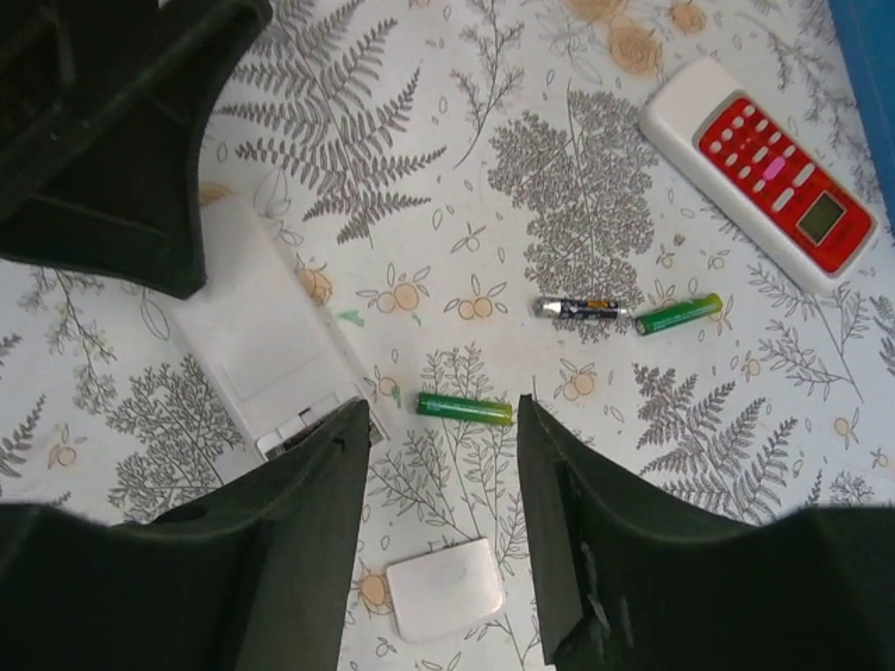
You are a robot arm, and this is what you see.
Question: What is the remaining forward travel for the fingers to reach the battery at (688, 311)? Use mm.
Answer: 101 mm

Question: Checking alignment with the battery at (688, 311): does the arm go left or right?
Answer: right

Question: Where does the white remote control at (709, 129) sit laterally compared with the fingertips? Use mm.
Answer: right 131 mm

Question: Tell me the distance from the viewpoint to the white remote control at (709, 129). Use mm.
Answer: 272 mm

